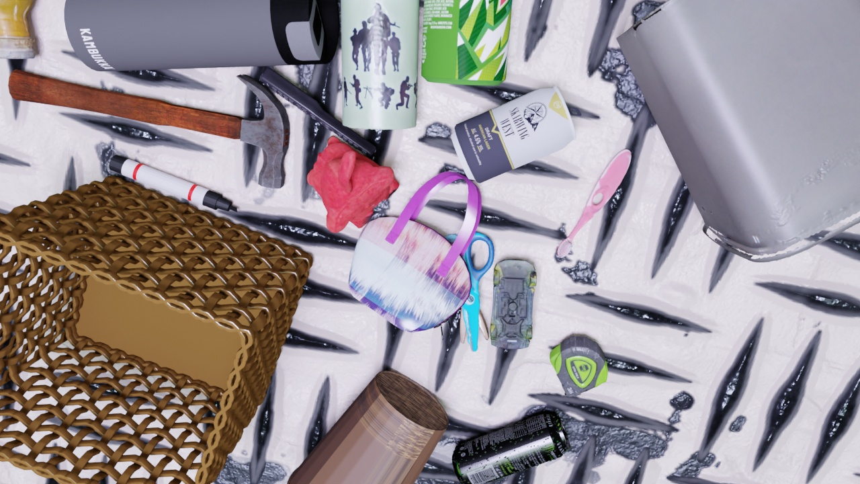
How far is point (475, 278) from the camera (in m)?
0.680
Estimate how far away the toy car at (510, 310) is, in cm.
69.3
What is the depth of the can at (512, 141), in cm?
62.2
